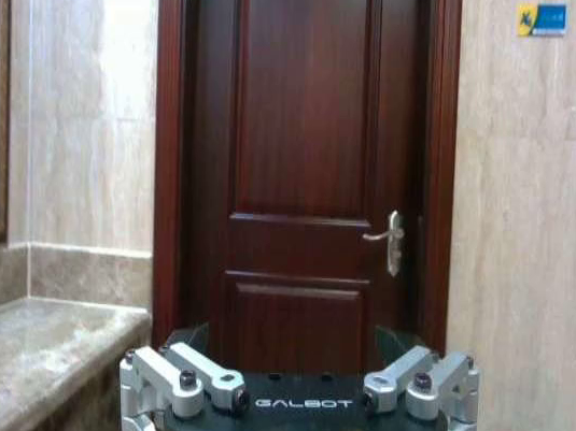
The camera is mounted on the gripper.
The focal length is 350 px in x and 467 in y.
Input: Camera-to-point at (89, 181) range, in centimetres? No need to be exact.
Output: 100 cm
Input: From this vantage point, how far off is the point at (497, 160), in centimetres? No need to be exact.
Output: 97 cm
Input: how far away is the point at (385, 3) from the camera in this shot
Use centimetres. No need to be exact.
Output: 106 cm
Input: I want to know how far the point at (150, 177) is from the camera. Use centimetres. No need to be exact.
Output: 100 cm
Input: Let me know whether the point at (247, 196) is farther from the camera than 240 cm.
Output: no
